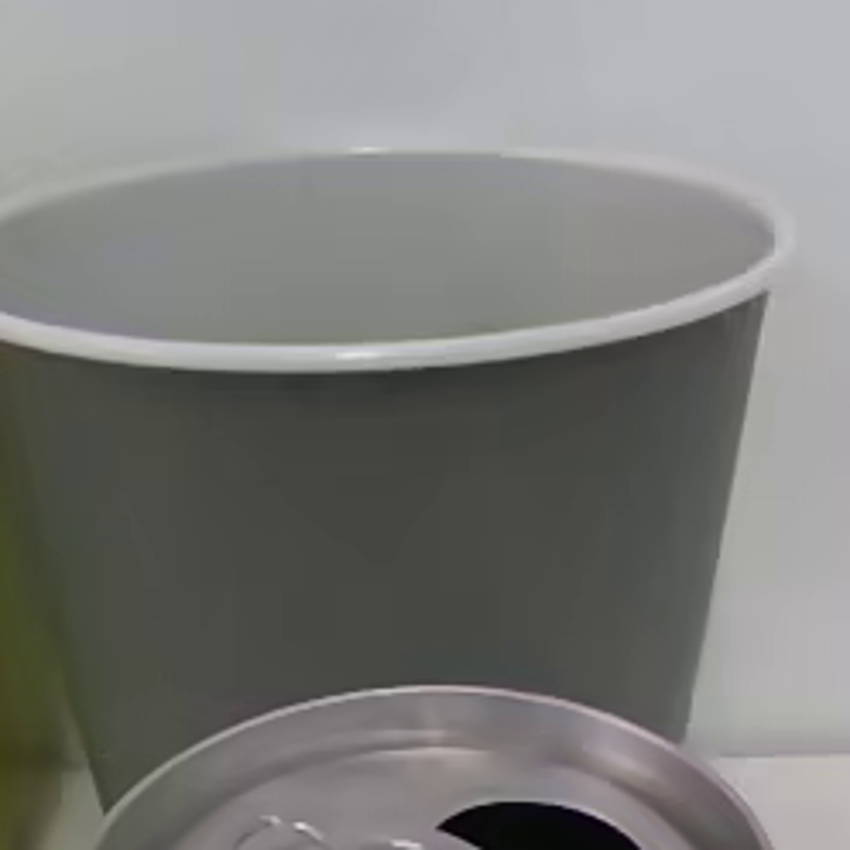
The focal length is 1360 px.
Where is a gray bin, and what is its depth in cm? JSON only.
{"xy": [248, 436], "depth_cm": 25.5}
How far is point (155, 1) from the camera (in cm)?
40.2
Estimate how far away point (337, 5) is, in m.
0.402
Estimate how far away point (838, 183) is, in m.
0.428
